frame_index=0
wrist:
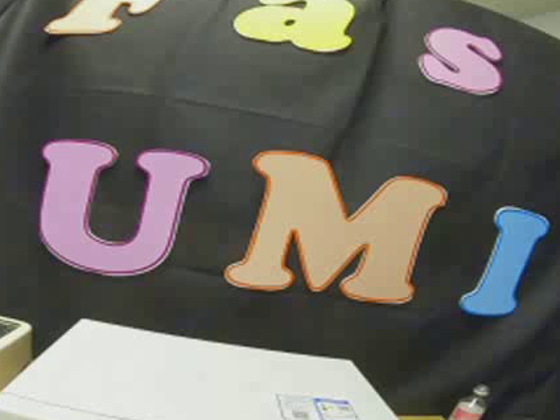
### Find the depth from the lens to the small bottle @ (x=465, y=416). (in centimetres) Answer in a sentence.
The small bottle @ (x=465, y=416) sits about 60.8 centimeters away.

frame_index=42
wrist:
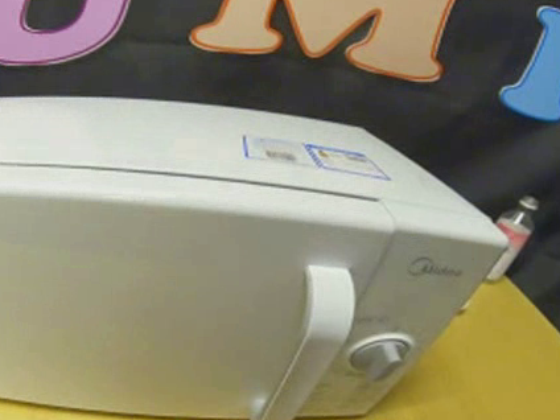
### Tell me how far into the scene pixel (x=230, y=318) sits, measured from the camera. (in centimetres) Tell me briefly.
Depth: 20.3 centimeters.

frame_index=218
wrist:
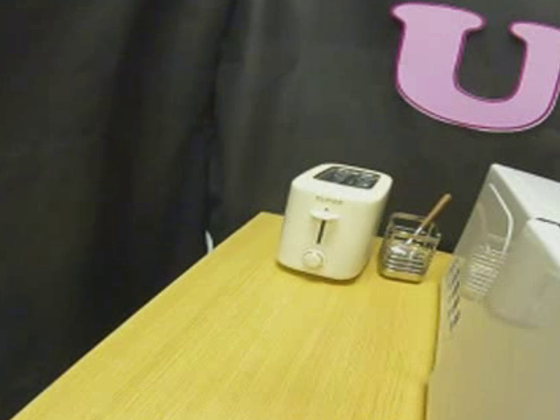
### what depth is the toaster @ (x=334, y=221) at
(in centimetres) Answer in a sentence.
The camera is 53.1 centimeters from the toaster @ (x=334, y=221).

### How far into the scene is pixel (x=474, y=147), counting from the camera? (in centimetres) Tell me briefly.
Somewhere near 65.1 centimeters.

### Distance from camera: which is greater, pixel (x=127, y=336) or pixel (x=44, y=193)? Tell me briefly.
Looks like pixel (x=44, y=193).

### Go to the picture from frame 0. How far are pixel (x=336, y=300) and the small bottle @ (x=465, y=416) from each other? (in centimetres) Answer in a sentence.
It's about 34.1 centimeters.

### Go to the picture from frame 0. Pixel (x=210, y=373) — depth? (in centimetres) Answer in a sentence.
It's about 45.9 centimeters away.

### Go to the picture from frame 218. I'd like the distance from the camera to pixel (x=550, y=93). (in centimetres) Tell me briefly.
Close to 55.8 centimeters.

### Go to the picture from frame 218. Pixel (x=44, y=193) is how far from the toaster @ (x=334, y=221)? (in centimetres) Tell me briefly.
roughly 36.9 centimeters

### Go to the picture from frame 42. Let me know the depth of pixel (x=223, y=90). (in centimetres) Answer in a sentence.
It's 55.0 centimeters away.

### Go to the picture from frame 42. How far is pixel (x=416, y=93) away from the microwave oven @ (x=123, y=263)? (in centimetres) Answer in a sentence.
It comes to 51.7 centimeters.

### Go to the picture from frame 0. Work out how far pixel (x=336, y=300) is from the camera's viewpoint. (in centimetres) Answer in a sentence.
The depth is 69.0 centimeters.

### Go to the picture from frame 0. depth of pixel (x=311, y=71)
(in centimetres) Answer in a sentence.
I'd estimate 71.2 centimeters.

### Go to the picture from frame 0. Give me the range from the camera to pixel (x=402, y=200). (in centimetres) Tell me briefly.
Around 70.8 centimeters.

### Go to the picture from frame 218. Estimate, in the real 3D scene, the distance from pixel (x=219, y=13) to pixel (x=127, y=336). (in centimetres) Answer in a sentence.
The distance is about 60.1 centimeters.

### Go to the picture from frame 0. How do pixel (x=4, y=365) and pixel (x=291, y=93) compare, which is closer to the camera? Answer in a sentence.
I'd say pixel (x=4, y=365).

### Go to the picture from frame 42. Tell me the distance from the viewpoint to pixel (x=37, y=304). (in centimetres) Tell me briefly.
About 18.4 centimeters.

